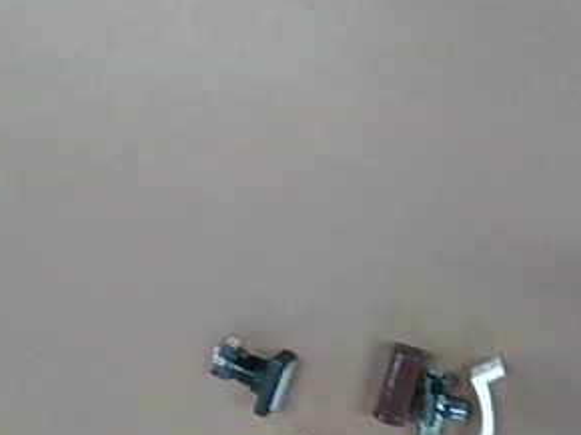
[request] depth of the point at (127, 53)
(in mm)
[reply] 629
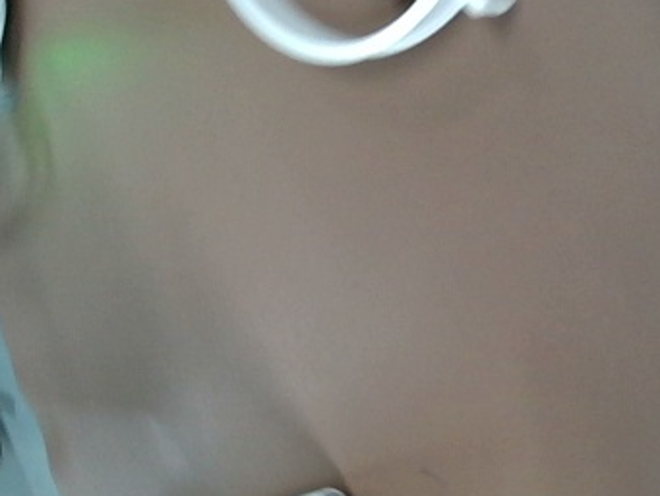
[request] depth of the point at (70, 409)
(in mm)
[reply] 716
